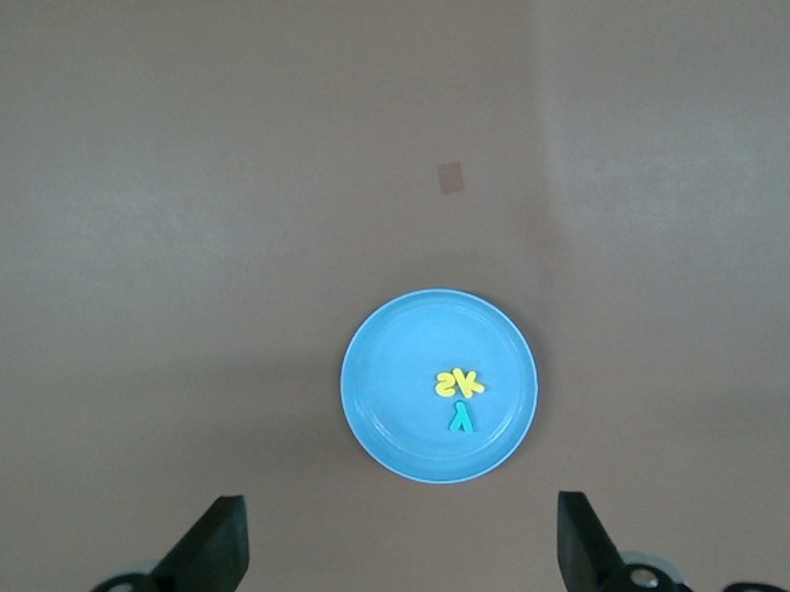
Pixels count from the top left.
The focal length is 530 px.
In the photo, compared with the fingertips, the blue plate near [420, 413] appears higher.
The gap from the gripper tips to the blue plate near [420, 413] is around 39 centimeters.
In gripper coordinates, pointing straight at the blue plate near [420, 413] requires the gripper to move down.
